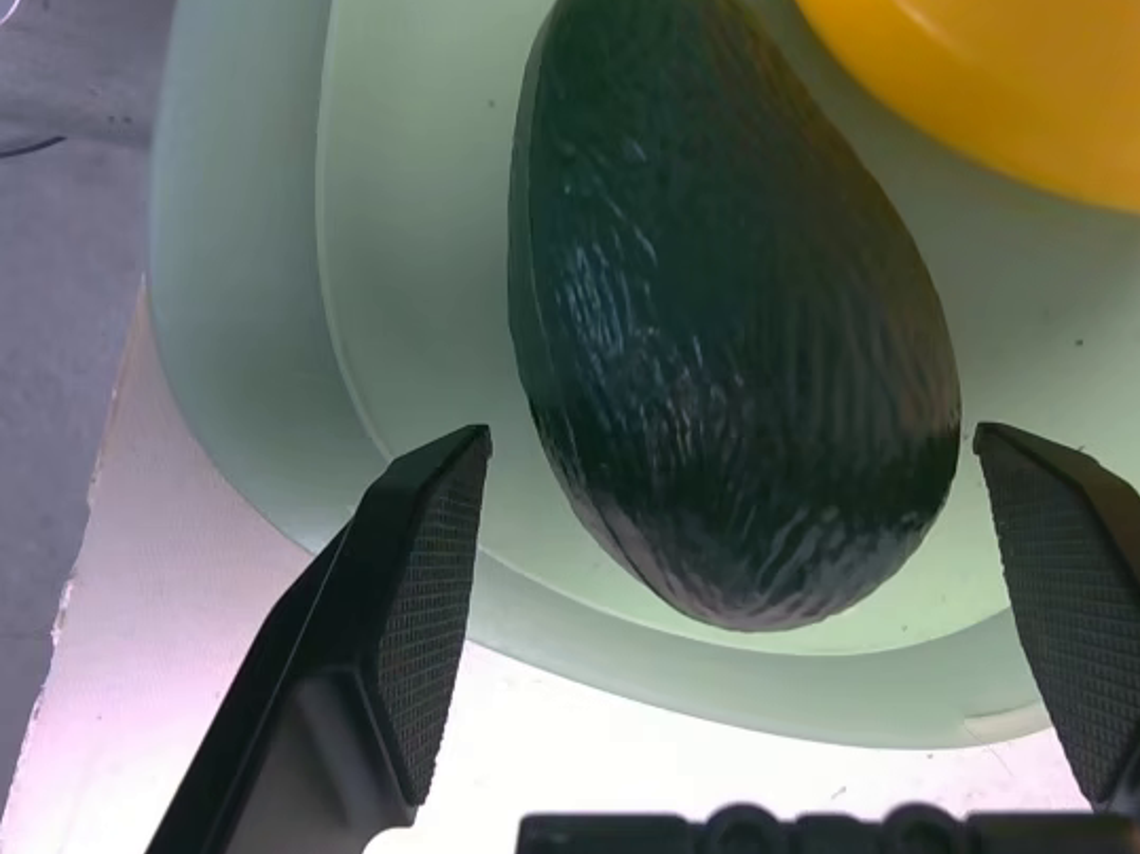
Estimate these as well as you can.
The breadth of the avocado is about five centimetres.
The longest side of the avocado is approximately nine centimetres.
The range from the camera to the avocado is ten centimetres.
